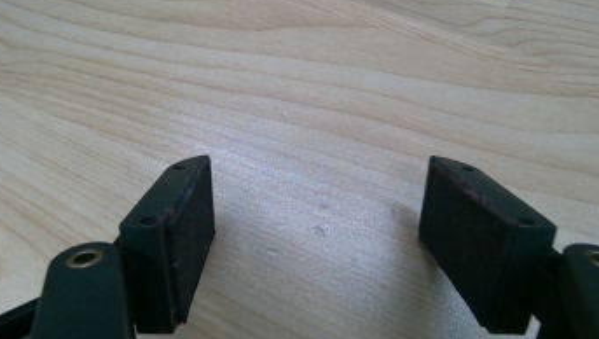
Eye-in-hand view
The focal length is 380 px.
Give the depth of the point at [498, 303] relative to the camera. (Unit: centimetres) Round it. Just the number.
7
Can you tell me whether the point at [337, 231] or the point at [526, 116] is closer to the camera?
point at [337, 231]
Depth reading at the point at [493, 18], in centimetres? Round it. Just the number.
15
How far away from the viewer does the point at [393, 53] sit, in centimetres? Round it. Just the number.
14
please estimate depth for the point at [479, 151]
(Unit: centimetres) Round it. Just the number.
12
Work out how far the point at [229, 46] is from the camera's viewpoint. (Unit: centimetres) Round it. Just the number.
14
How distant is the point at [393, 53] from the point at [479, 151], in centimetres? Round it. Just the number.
5
